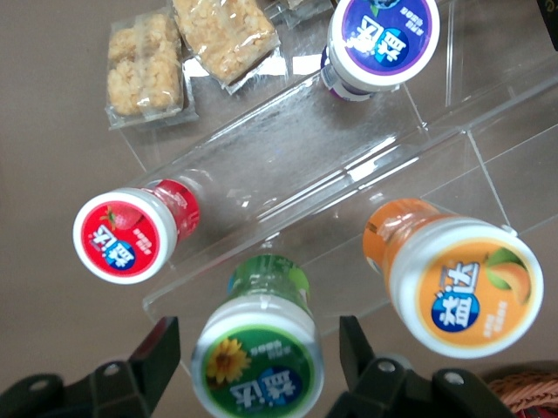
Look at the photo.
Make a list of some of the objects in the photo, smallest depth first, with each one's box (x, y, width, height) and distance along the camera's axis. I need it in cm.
- orange gum bottle: [363, 199, 180, 159]; 12.6 cm
- brown woven basket: [488, 371, 70, 42]; 33.0 cm
- clear plastic tray: [123, 0, 435, 361]; 34.8 cm

